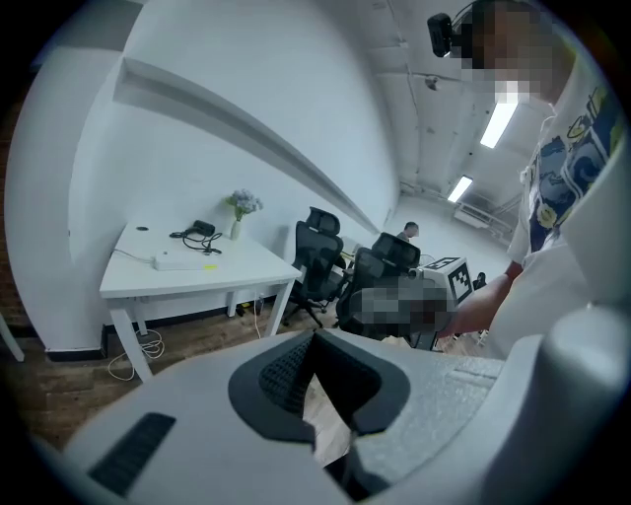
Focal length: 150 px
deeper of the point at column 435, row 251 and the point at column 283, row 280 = point at column 435, row 251
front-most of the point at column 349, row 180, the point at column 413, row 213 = point at column 349, row 180
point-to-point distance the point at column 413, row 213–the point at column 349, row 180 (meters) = 3.8
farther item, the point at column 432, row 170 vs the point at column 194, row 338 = point at column 432, row 170
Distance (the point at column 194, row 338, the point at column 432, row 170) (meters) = 5.1
